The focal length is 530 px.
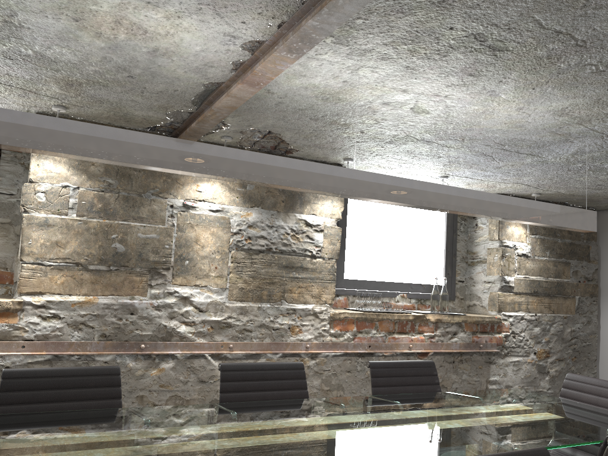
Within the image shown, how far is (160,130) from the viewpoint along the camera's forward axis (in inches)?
133

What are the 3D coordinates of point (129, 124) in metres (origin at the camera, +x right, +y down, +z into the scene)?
(-1.06, -0.63, 3.20)

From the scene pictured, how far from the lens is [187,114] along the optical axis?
297 centimetres

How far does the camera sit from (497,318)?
451cm

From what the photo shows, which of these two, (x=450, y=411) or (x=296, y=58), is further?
(x=450, y=411)

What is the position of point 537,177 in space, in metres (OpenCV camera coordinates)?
(1.76, -0.38, 3.96)

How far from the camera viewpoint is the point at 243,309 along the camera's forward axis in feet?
11.5

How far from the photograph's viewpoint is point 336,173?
213cm

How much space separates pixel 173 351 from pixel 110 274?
612mm

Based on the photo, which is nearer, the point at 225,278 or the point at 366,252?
the point at 225,278

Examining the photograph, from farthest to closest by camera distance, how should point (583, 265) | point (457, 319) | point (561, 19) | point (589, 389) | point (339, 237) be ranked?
point (583, 265), point (457, 319), point (339, 237), point (589, 389), point (561, 19)

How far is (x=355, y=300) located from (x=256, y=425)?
2408 millimetres

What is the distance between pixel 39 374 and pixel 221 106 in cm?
142

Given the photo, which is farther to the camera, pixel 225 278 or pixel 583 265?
pixel 583 265

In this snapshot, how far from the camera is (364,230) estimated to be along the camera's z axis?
4.45 m

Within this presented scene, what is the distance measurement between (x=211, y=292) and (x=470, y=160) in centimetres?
194

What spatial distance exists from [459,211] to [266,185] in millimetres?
938

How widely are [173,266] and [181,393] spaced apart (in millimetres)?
794

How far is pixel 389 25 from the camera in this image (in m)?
1.79

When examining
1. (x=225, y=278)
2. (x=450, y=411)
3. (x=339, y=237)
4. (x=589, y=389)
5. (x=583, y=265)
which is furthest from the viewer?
(x=583, y=265)

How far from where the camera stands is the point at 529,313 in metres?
4.71

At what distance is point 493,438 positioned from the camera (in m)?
2.04

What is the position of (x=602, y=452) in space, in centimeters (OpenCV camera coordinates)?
(97, 73, 171)
